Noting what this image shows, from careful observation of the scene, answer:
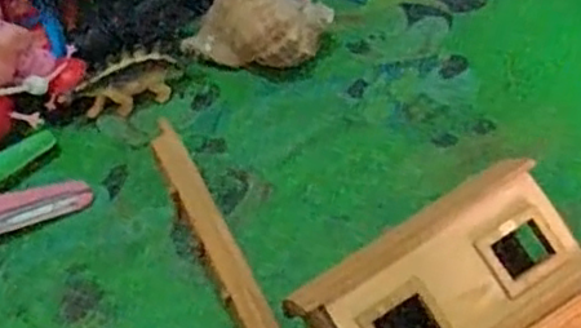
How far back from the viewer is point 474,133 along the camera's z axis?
42.3cm

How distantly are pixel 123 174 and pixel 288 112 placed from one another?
9.5 centimetres

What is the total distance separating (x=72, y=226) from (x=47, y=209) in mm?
16

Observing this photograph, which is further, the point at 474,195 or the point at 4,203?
the point at 4,203

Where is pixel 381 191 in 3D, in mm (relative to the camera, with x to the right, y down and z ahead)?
(46, 14, 411)

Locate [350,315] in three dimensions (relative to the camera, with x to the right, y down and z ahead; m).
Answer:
(0.021, 0.054, 0.294)

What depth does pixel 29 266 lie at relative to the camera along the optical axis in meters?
0.39

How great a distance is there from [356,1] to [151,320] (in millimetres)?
217

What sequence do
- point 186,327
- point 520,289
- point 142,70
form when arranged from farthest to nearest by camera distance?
point 142,70
point 186,327
point 520,289

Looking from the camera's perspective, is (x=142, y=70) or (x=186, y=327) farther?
(x=142, y=70)

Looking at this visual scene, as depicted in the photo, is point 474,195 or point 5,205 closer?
point 474,195

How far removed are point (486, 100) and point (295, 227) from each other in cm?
12.6

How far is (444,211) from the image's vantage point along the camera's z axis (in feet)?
1.03

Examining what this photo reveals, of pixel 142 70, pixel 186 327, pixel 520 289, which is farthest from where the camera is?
pixel 142 70

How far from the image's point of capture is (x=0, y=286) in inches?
15.22

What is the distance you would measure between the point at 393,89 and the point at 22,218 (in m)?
0.21

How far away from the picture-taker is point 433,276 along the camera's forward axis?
11.82 inches

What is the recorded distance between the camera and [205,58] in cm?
44.5

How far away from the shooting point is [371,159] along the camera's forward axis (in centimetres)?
42.0

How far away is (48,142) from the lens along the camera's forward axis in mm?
426

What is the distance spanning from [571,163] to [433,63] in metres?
0.09

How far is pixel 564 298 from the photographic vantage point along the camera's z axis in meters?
0.30

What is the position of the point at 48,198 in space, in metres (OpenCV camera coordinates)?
(-0.124, 0.017, 0.405)
